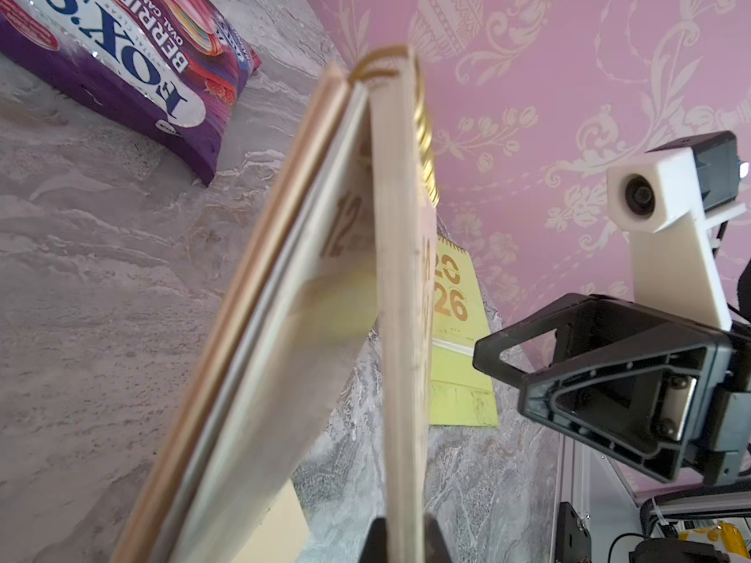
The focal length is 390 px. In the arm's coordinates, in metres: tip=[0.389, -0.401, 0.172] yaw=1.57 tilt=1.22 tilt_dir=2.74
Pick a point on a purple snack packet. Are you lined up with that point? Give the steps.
Purple snack packet: pixel (131, 42)
Spot straight below the gripper: (169, 558)
Error right in the picture: about -0.108 m
Error up in the picture: about 0.237 m
Picture right, in the arm's axes = (cos(yaw), sin(yaw)) = (cos(1.57), sin(1.57)) = (0.001, 1.000)
Picture up, in the arm's axes = (-sin(yaw), cos(yaw)) = (-1.000, 0.001)
Move = error right * picture right + error up * picture up = -0.108 * (0.001, 1.000) + 0.237 * (-1.000, 0.001) = (-0.237, -0.108) m
Goal = tip + move = (0.389, -0.401) + (-0.237, -0.108) = (0.152, -0.509) m
Distance to move = sqrt((-0.237)^2 + (-0.108)^2) = 0.260 m
Lined up (within 0.02 m)? 0.260 >= 0.02, so no
